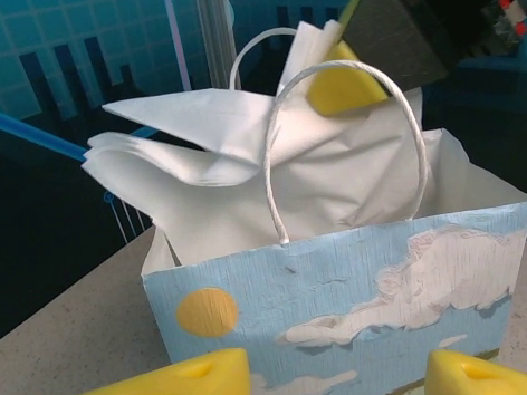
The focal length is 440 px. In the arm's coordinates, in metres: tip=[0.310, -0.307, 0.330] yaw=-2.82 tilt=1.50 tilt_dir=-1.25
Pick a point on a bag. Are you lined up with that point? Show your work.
Bag: pixel (341, 302)
Where the gripper would land if lowered straight down: below the image
Gap right in the image ~ -0.001 m
Gap up in the image ~ 0.114 m
Image right, in the arm's axes = (cos(yaw), sin(yaw)) = (cos(-2.82), sin(-2.82)) = (-0.949, -0.316)
Image up, in the arm's axes = (-sin(yaw), cos(yaw)) = (0.316, -0.949)
Move = gap right * image right + gap up * image up = -0.001 * (-0.949, -0.316) + 0.114 * (0.316, -0.949) = (0.037, -0.108) m
Goal = tip + move = (0.310, -0.307) + (0.037, -0.108) = (0.347, -0.415) m
Length of the move = sqrt(0.037**2 + (-0.108)**2) = 0.114 m
Lined up (within 0.02 m)? 0.114 >= 0.02, so no
